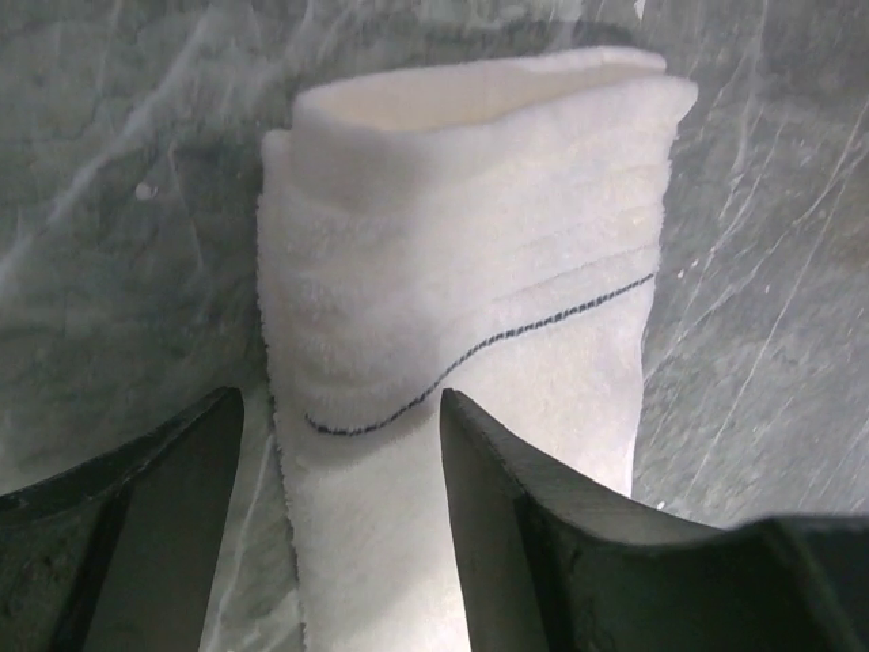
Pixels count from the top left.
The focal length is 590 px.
<question>Would the gripper have to move left or right to meet the towel at pixel (462, 216)?</question>
<answer>Right</answer>
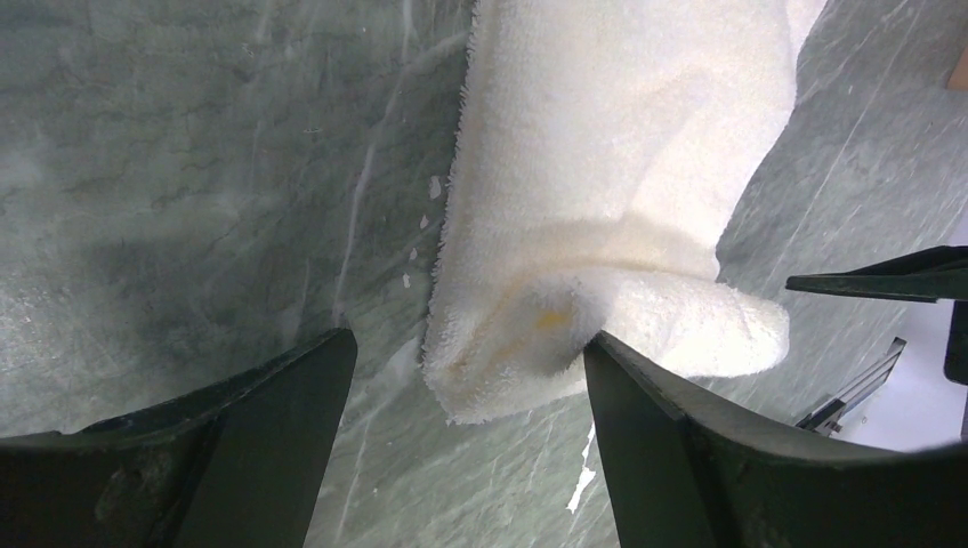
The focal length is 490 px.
<question>Would the gripper have to move left or right to meet the towel at pixel (630, 94)?</question>
<answer>Right</answer>
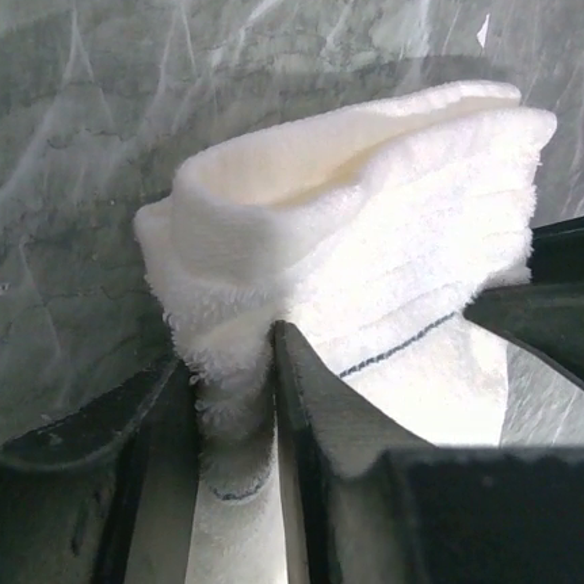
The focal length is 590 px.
<question>Would the gripper have to move left or right to meet the towel at pixel (338, 225)?</question>
<answer>Right</answer>
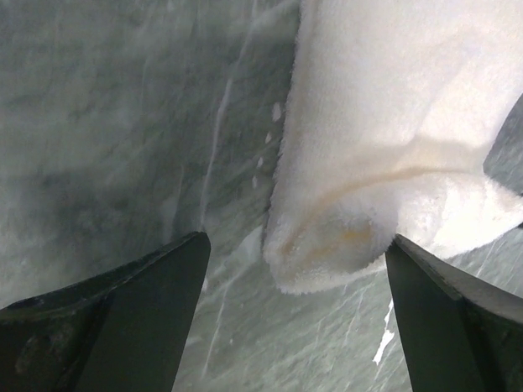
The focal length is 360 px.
<question>Would the gripper have to move left or right to meet the towel at pixel (419, 60)?</question>
<answer>Right</answer>
